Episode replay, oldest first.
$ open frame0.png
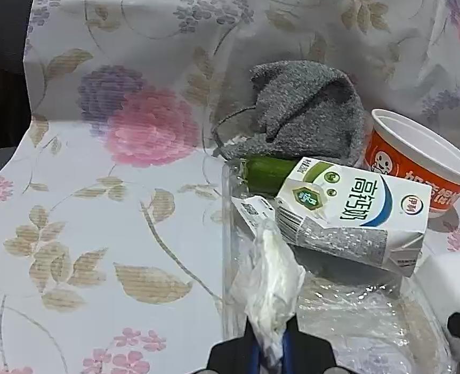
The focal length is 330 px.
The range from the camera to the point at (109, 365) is 6.1 inches.
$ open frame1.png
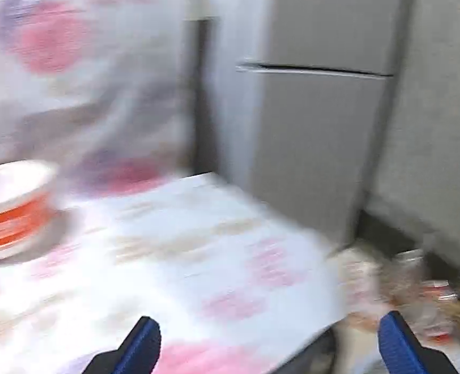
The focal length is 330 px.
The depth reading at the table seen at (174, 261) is 12.3 inches.
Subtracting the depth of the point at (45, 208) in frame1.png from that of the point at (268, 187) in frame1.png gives 13.1 inches.
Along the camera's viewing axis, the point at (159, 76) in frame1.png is 18.3 inches out.
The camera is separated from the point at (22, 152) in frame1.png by 15.2 inches.
